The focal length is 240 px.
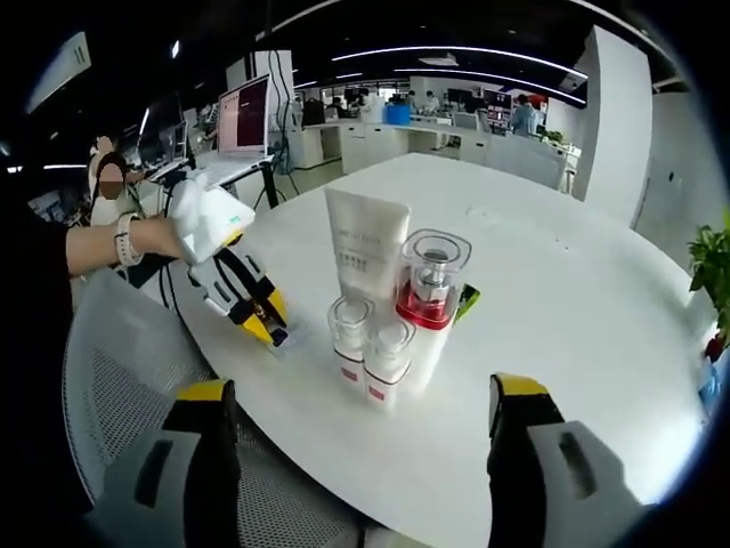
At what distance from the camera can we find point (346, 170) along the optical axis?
2953 millimetres

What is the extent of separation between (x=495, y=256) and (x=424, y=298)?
0.33 m

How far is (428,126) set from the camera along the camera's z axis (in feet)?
7.76

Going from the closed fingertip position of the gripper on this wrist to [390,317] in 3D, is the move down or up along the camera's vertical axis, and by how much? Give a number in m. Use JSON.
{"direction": "up", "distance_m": 0.027}

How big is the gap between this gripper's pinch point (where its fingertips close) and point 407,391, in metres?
0.11

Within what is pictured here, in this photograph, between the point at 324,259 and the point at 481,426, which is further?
the point at 324,259

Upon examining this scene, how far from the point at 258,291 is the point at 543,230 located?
0.62 meters

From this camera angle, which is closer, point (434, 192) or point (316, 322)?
point (316, 322)

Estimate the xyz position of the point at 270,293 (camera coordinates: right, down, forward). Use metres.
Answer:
(-0.113, 0.025, 0.280)

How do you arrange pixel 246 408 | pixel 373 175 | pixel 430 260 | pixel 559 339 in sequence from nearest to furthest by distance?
pixel 430 260, pixel 246 408, pixel 559 339, pixel 373 175

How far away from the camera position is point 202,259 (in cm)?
18.9

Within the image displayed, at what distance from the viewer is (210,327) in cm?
29.4

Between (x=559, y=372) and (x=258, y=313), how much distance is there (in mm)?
386

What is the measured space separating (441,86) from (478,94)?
0.84 m

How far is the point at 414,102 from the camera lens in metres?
4.23

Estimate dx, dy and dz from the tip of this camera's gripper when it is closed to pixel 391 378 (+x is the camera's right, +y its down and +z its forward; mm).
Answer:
(8, 16, 26)

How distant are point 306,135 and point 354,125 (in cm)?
86.6

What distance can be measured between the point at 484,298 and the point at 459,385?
14.5 cm

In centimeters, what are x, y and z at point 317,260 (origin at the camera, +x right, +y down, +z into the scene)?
(-7.7, -2.2, 40.4)

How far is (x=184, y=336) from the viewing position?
28.4 centimetres

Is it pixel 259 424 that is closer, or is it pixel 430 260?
pixel 430 260

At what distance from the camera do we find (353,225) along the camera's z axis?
5.84 inches

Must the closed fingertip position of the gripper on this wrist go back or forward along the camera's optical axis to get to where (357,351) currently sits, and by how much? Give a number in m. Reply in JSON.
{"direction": "forward", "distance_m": 0.034}

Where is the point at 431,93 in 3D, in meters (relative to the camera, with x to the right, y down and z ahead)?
(1.457, -3.842, 3.910)

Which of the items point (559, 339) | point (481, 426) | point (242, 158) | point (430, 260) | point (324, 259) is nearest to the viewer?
point (430, 260)

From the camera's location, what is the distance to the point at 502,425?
6.3 cm

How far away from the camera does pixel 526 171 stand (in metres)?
0.88
